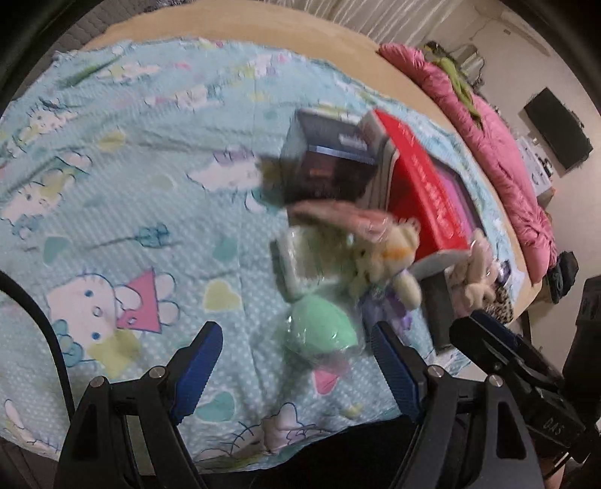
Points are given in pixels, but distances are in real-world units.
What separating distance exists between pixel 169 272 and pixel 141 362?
7.1cm

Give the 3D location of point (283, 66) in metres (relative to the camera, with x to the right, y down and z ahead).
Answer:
(-0.029, -0.394, 0.336)

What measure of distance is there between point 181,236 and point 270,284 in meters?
0.08

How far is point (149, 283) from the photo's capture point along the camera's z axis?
145 millimetres

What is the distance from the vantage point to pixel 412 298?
156mm

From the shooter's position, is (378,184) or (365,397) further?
(378,184)

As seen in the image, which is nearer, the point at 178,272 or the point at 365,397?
the point at 178,272

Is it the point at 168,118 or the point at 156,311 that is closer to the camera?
the point at 156,311

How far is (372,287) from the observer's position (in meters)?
0.17

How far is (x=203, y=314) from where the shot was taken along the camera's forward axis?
6.02 inches

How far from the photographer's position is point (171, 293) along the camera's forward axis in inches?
5.86

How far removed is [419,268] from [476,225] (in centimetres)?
31.0

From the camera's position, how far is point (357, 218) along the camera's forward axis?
0.16 meters

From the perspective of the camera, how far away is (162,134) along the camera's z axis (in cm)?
18.9

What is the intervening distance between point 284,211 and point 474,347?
0.624 ft

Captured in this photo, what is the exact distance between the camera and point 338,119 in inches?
8.35

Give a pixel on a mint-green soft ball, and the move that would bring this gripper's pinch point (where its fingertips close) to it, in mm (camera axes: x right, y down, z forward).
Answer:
(319, 335), offset (14, 13, 17)

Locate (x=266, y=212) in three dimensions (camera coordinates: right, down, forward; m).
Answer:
(-0.029, -0.046, 0.207)

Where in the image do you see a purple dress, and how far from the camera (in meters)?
(383, 308), 0.170 meters
